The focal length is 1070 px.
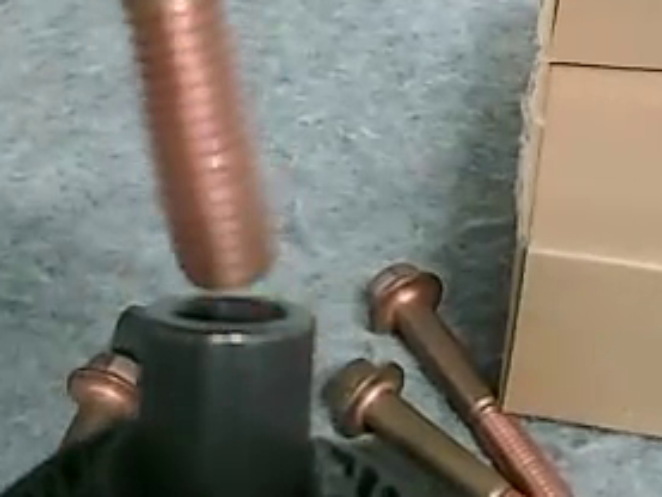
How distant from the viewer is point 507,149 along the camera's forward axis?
32.9 cm

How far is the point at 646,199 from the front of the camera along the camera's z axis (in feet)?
1.000

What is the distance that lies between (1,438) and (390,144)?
14.8 centimetres

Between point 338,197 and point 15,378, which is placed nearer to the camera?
point 15,378

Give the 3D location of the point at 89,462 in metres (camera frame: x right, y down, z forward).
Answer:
(-0.025, 0.022, 0.108)

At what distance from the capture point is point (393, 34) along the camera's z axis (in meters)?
0.384

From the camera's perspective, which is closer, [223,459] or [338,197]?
[223,459]

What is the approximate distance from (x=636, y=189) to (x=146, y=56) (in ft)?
0.781

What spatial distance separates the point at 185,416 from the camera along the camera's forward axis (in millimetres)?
102

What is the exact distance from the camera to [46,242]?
30.9 cm

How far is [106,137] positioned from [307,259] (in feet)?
0.300

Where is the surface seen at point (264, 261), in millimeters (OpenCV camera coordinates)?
(-6, 1, 99)

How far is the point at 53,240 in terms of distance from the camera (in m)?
0.310

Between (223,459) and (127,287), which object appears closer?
(223,459)

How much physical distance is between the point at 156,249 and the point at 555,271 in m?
0.131

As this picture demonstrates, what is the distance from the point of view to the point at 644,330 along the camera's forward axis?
21.9 cm

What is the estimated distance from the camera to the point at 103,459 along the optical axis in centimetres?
10.8
